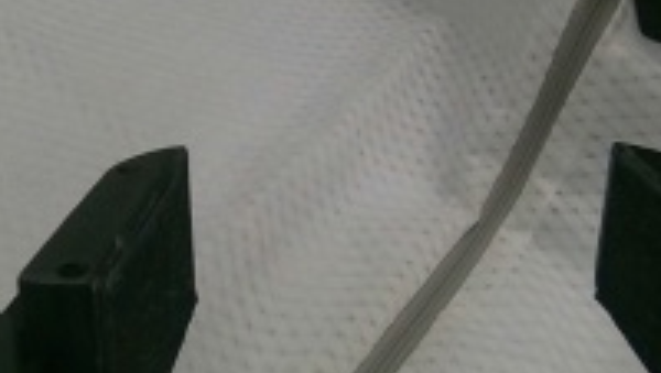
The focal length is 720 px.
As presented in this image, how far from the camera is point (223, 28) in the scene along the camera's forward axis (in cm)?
29.8

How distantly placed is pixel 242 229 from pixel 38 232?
0.064m

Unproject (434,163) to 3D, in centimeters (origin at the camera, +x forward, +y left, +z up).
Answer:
(26.8, -3.9, 0.9)

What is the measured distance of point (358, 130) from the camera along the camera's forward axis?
0.896 feet

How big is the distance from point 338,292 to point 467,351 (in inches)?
1.68

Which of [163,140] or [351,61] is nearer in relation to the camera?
[163,140]

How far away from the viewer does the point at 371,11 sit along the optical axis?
1.056 feet

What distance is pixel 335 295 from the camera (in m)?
0.225

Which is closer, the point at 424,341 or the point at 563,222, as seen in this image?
the point at 424,341

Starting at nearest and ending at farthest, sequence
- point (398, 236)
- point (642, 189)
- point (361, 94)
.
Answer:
point (642, 189) < point (398, 236) < point (361, 94)

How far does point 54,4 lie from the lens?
291 mm

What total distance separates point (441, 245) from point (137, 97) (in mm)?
124

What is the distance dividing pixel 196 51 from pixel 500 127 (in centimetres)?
12.5

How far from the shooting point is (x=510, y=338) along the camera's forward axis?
224mm

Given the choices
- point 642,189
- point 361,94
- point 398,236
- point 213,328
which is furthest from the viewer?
point 361,94

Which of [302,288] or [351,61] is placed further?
[351,61]

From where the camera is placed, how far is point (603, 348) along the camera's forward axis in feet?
0.745

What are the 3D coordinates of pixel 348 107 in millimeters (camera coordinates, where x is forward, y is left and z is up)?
(280, -7, 31)

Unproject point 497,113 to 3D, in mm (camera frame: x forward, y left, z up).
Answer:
(287, -67, 29)

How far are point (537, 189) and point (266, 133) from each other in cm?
10.0

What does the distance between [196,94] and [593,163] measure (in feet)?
0.481

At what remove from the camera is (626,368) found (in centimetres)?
22.4

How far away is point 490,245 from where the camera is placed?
0.248 meters
